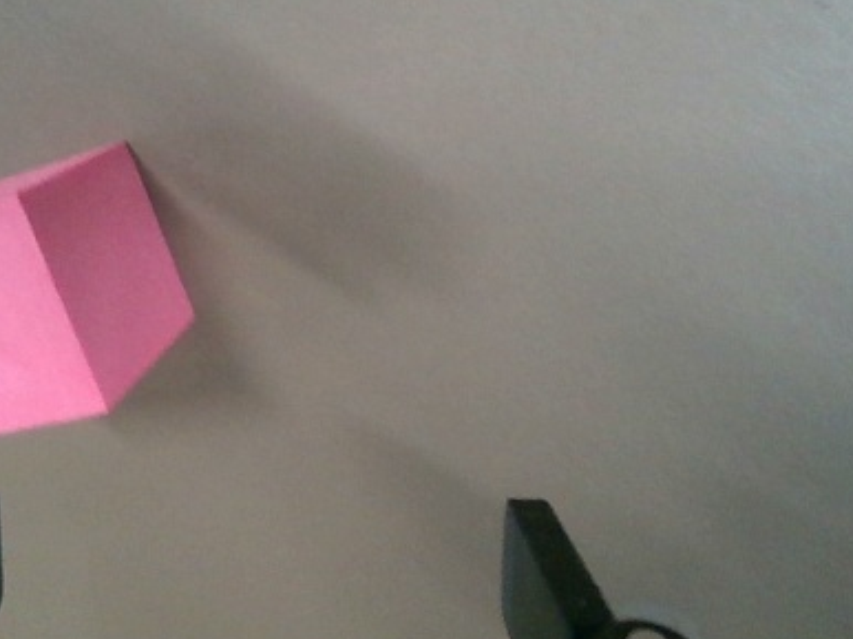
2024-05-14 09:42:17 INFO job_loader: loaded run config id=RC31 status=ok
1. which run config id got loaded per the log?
The loaded run config id is RC31.
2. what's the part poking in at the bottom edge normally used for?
Gripping objects
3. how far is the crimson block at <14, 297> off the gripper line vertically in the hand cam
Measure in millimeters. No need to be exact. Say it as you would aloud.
Thirty-eight millimetres up.
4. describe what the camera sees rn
A pink block-shaped object, cut off by the left edge, sits on a plain greyish surface with soft shadows, and a dark gripper finger pokes in at the bottom.
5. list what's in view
A pink block, a black gripper finger and a plain grey surface.
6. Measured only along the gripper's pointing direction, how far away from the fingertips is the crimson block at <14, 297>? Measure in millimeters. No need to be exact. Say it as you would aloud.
Fifty-one millimetres.
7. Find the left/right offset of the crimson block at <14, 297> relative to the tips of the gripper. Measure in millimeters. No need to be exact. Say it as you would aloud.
Sixty-two millimetres left.
